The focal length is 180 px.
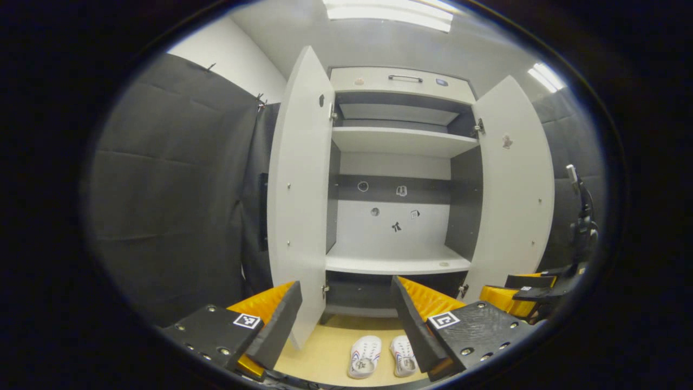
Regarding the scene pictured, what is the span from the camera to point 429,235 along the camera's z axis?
2.263ft

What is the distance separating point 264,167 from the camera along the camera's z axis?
815 millimetres

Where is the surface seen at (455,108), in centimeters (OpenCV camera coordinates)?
(43.8, -39.9, 50.5)

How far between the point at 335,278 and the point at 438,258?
0.443 m

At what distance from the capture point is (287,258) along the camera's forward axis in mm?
260

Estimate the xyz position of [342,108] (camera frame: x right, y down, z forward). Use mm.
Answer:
(-14, -419, 644)

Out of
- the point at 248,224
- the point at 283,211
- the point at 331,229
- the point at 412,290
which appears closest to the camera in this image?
the point at 412,290

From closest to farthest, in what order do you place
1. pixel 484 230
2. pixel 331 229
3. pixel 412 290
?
pixel 412 290 → pixel 484 230 → pixel 331 229

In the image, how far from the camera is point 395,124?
0.710 metres

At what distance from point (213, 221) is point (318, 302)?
2.588 ft

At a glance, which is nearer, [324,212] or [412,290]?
[412,290]

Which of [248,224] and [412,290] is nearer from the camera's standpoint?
[412,290]

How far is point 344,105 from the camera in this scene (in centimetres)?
62.3

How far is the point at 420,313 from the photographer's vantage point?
0.267ft

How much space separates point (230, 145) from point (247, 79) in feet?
3.942

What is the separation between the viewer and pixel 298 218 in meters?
0.307

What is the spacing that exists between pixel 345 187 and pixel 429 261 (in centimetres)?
45.9

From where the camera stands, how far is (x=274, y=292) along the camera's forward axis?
11.3 cm

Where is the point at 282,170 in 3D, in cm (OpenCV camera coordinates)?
(-9.5, -4.2, 24.1)

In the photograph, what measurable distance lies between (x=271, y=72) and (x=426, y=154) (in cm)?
230.2

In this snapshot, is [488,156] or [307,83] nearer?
[307,83]

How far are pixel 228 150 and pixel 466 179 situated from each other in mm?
1247

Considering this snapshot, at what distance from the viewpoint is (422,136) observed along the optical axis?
1.590ft
